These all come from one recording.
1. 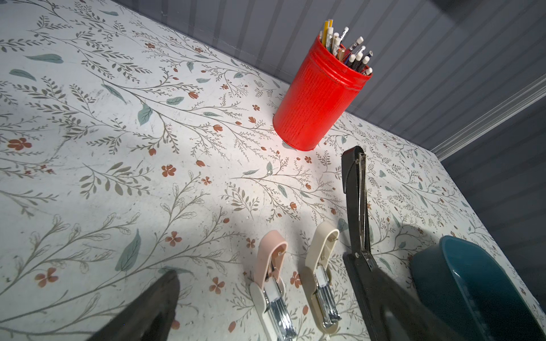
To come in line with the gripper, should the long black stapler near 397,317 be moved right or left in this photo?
left
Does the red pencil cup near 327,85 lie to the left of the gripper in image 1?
no
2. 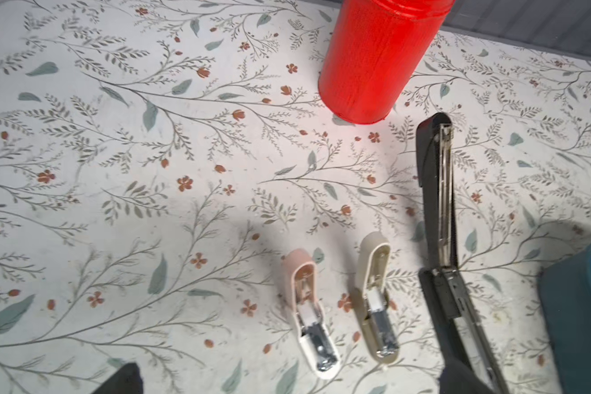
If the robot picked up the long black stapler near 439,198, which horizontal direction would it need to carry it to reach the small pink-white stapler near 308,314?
left
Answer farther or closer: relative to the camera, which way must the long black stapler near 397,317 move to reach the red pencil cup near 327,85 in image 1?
farther
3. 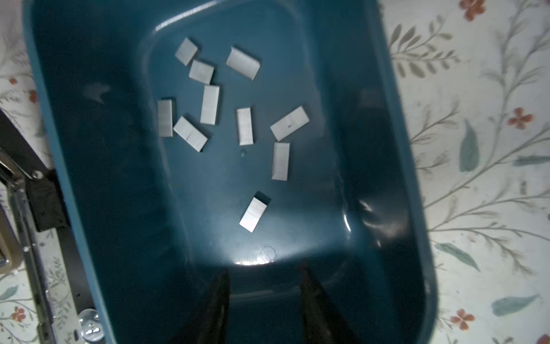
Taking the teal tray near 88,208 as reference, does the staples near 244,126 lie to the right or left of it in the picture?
right
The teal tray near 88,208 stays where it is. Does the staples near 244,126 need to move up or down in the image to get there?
down
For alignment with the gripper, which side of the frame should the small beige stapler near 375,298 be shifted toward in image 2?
left
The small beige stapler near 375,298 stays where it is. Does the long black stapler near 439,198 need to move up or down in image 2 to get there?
down
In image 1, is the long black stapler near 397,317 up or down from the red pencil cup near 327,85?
down
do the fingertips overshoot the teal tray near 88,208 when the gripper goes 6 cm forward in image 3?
yes
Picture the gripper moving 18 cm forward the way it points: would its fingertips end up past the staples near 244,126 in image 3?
yes
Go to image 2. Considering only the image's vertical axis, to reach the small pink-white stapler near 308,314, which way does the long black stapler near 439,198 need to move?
down
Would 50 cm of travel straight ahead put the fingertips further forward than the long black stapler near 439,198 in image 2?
yes
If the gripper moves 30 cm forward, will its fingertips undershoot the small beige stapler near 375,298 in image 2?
no
